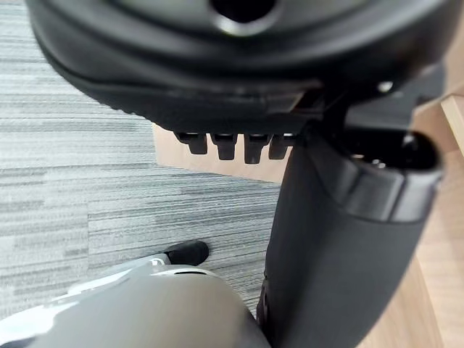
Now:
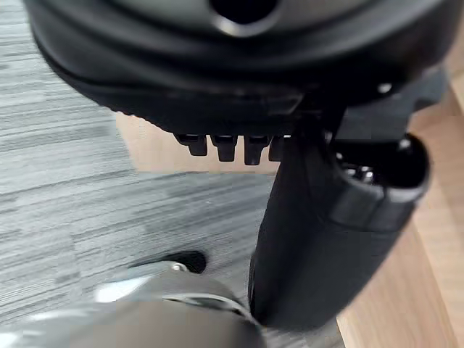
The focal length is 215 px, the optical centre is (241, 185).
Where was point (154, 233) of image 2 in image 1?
[162, 224]
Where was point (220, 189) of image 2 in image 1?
[228, 193]
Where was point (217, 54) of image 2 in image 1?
on the gripper
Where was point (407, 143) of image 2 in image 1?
on the gripper
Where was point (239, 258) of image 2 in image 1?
[238, 261]
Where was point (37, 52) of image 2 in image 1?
hidden
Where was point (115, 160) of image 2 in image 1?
[139, 153]
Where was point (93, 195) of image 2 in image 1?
[113, 181]
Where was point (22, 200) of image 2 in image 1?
[49, 175]
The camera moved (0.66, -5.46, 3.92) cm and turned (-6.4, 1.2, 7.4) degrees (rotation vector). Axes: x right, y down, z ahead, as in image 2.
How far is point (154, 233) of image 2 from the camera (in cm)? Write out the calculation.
In image 1: (162, 224)
Lens distortion: small
With the camera's turn undone = (162, 224) rotated by (6.4, -1.2, -7.4) degrees = (162, 210)
Shift in y = 210 - 233 = -23 px
Pixels from centre = 210 - 185 = 25 px
Depth = (focal length * move down - pixels from centre * move ahead) / shift = (215 * (-5.46) - 25 * 3.92) / (-23) = (-1173.9 - 98) / (-23) = -1271.9 / (-23) = 55.3 cm
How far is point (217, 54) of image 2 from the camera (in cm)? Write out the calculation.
In image 1: it moves with the camera, so can't triangulate
Depth by eye ~ 4.0 cm
